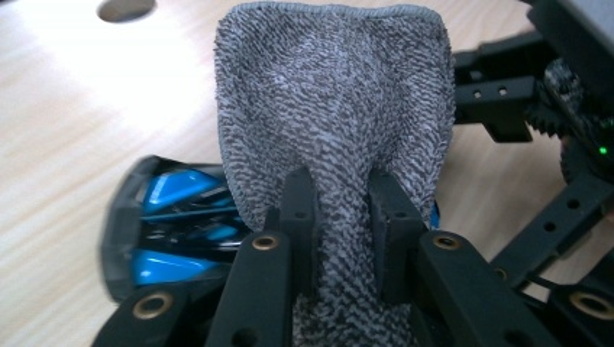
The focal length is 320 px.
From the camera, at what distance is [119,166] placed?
0.19 m

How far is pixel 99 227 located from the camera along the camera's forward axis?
0.17 meters

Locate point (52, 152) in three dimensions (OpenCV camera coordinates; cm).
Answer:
(-15.6, -1.3, 19.1)

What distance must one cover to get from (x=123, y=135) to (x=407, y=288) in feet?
0.64

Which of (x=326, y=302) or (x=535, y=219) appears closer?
(x=326, y=302)

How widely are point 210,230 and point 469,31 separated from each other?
0.27m

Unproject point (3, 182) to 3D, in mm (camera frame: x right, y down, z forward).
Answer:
(-174, 5, 179)

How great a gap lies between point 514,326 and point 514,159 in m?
0.18

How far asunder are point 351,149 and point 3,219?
0.19 meters

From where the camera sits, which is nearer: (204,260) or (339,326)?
(339,326)

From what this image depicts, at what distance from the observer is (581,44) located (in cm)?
9.8

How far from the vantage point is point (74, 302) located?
145 mm

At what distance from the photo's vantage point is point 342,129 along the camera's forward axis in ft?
0.31

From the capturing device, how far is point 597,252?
16.1cm

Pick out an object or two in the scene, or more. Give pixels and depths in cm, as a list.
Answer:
- grey cloth (333, 109): 9.6 cm

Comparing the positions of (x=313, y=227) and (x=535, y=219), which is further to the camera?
(x=535, y=219)

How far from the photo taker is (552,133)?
122mm

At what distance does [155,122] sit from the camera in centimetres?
20.5
